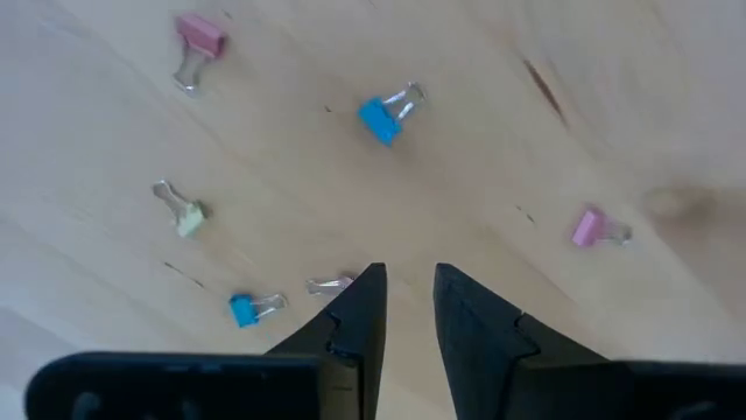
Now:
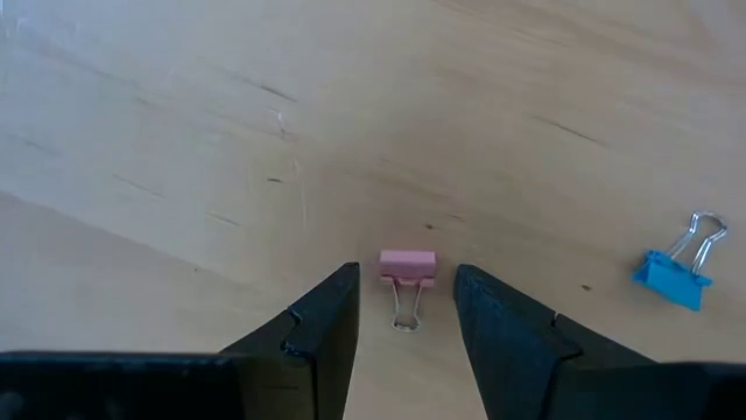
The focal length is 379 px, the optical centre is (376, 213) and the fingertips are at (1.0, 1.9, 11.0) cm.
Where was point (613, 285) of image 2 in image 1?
[345, 113]
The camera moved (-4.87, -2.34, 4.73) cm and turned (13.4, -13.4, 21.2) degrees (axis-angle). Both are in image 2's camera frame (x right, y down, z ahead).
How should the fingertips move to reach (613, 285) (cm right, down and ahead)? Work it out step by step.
Match in image 1: (345, 113)
Lens distortion: small
With the camera's turn undone = (345, 113) rotated by (-13.4, 13.4, -21.2) degrees = (415, 204)
Shift in x = 415 - 613 = -198 px
Pixels from centre = 415 - 376 = 39 px
Depth = (focal length * move right - pixels from centre * move ahead) / shift = (379 * (-4.87) - 39 * 4.73) / (-198) = (-1845.73 - 184.47) / (-198) = -2030.2 / (-198) = 10.3 cm
Right of the camera = (x - centre x) * depth / focal length = (613 - 376) * 10.3 / 379 = 6.4 cm
Down from the camera = (y - centre y) * depth / focal length = (285 - 213) * 10.3 / 379 = 2.0 cm
Offset = (right, down, depth) - fingertips = (6.4, 2.0, 10.3) - (1.0, 1.9, 11.0) = (5.4, 0.1, -0.7) cm
If I closed now, would that point be between the fingertips? no
